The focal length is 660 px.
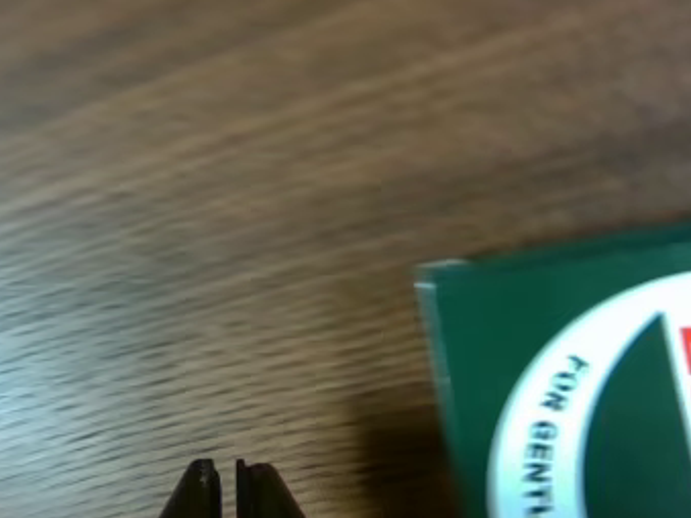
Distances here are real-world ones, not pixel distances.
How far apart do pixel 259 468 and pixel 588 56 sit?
83 mm

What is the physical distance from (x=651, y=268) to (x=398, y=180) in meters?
0.044

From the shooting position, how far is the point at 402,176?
0.115 meters

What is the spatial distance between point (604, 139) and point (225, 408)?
78 mm

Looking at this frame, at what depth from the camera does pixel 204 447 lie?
4.63 inches

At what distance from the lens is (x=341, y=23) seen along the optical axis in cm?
11.8

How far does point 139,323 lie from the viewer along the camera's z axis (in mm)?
120

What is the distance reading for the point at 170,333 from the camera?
119 millimetres

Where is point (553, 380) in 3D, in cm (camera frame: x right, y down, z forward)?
(2.5, 1.5, 8.4)

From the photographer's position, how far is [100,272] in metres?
0.121

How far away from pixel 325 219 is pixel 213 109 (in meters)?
0.029

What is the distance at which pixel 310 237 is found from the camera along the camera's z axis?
117 mm

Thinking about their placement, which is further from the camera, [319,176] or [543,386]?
[319,176]

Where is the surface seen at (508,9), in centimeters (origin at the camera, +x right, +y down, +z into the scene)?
(2.7, -4.2, 11.5)

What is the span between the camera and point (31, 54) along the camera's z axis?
125 millimetres

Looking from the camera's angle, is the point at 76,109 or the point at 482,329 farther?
the point at 76,109

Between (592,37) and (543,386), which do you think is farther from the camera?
(592,37)

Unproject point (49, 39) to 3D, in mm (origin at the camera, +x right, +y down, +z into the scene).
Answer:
(-59, -44, 124)

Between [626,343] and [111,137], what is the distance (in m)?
0.093

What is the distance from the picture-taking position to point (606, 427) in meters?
0.084

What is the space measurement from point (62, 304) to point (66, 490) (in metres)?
0.035
